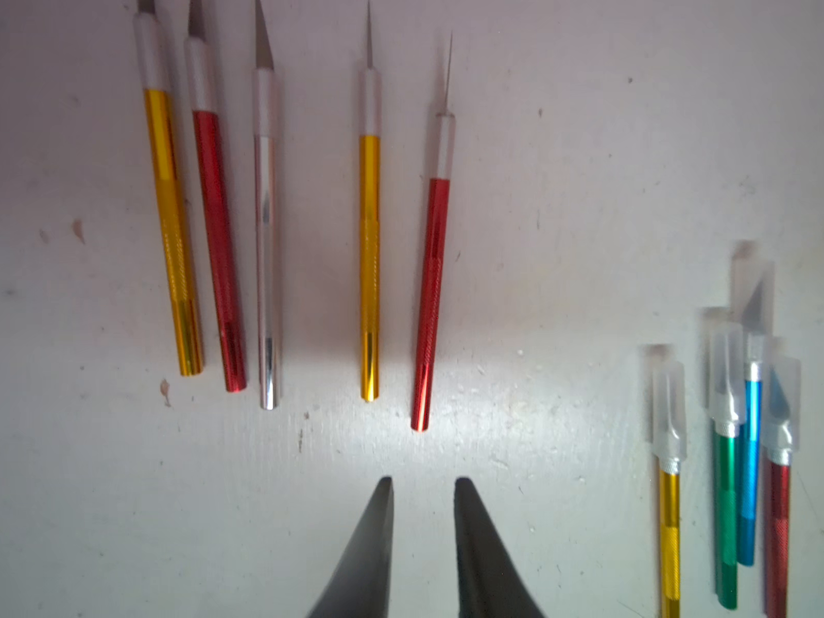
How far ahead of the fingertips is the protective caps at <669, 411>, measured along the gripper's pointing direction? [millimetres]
49 mm

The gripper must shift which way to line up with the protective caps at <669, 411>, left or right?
right

